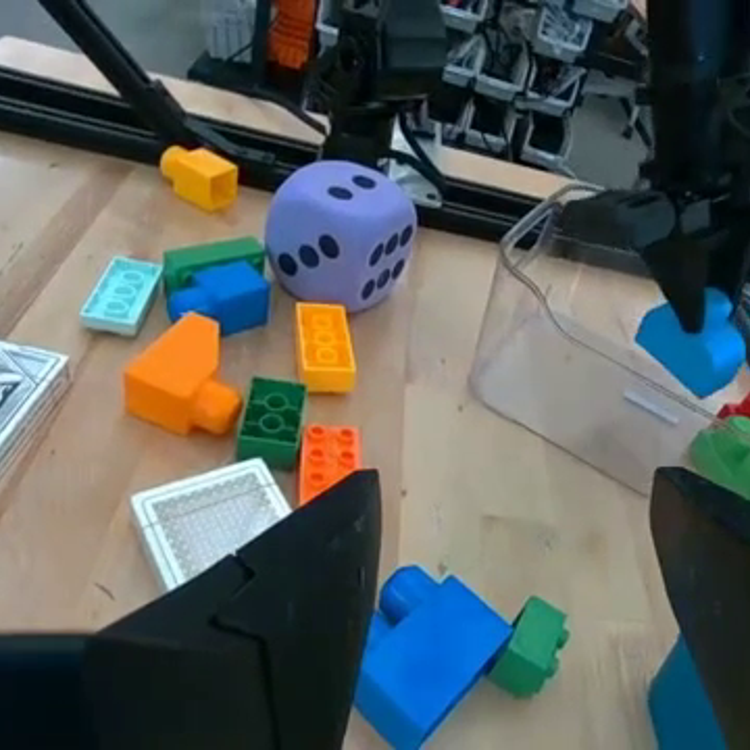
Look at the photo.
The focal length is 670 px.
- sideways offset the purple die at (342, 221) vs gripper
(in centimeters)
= left 8.0
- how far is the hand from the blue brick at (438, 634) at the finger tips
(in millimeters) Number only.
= 201
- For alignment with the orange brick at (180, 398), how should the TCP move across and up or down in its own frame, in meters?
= left 0.152 / down 0.077
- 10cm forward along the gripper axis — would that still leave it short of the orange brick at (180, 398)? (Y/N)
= Y
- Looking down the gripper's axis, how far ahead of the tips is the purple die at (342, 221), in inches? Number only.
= 13.6
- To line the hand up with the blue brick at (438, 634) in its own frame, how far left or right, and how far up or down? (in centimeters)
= left 1.6 / down 14.9
